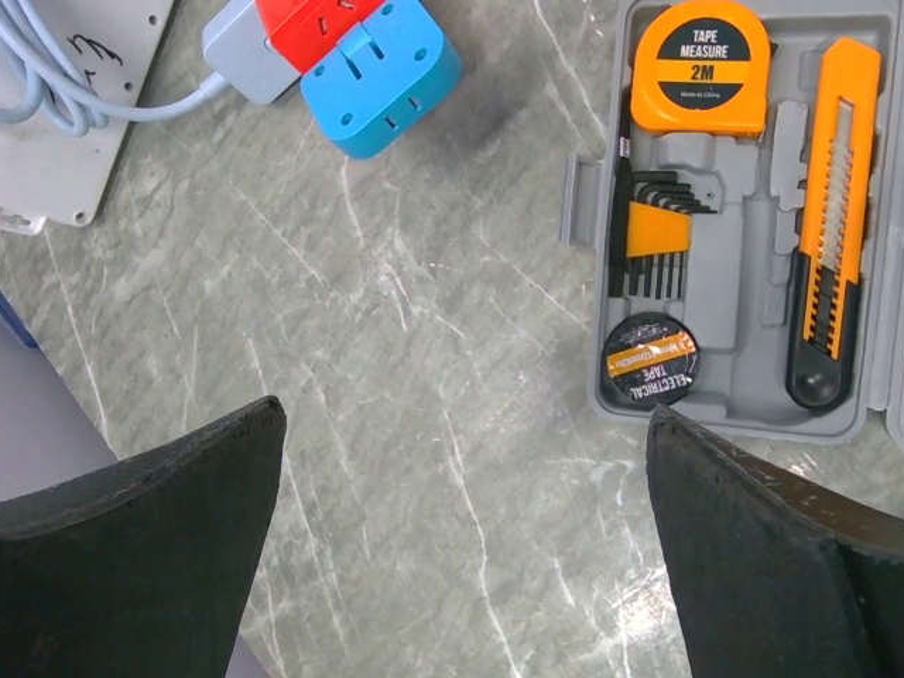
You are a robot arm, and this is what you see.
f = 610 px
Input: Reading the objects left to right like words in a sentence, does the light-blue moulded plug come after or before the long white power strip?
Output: After
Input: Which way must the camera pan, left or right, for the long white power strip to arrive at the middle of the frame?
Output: Left
